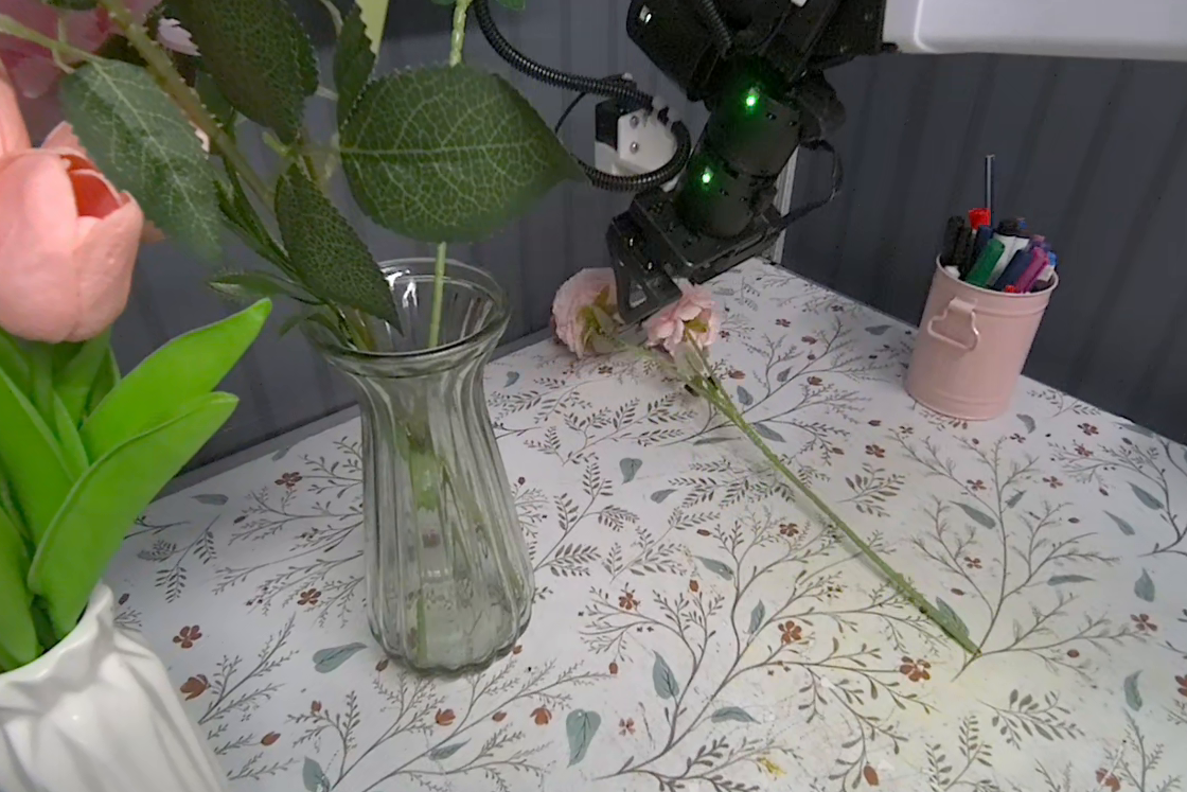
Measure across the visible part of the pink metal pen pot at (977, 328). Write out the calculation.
Actual size ≈ 10.7 cm
Edges: (952, 417), (992, 291)
Size in the image = √((992 - 952)² + (417 - 291)²) = 132 px
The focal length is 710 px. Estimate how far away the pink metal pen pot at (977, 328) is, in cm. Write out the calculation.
Distance = focal length × actual size / size in the image = 710 × 10.7 / 132 = 57.6 cm
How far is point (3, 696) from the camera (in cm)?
21.9
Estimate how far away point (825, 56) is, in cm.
36.6
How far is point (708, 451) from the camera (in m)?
0.60
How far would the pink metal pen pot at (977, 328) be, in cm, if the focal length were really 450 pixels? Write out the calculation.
Distance = focal length × actual size / size in the image = 450 × 10.7 / 132 = 36.5 cm
